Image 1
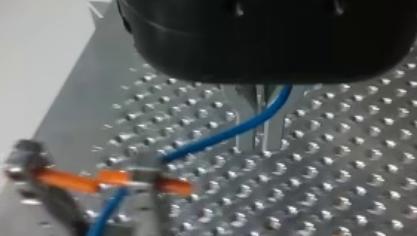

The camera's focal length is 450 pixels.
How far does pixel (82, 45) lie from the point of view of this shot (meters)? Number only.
1.53
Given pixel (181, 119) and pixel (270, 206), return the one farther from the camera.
pixel (181, 119)
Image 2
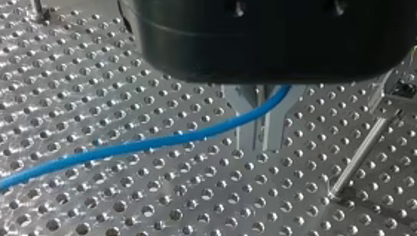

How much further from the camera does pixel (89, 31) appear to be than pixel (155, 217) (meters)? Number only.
0.11
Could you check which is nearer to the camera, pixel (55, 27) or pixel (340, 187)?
pixel (340, 187)
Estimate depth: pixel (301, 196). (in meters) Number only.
0.34
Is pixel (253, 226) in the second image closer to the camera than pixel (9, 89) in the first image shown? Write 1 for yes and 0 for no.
1
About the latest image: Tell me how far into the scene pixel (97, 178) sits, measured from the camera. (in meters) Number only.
0.34
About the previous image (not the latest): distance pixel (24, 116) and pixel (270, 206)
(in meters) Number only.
1.24
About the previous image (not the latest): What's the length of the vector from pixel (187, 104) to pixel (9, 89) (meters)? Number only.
1.25
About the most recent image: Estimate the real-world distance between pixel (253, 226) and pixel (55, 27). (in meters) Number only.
0.26
